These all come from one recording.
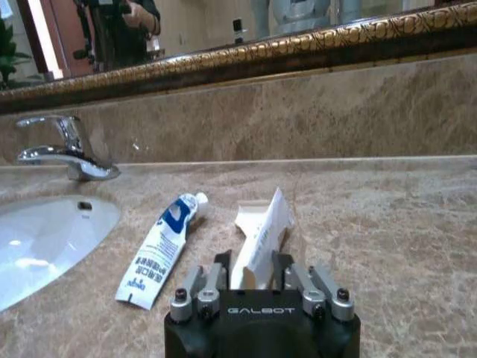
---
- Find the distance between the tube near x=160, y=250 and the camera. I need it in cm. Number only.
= 27.8
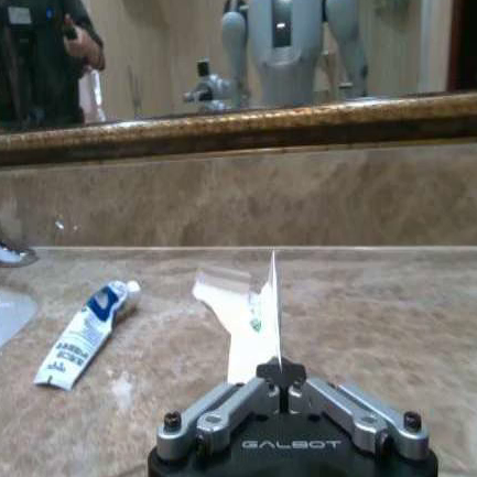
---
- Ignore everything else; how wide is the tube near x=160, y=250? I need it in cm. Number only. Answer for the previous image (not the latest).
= 4.2
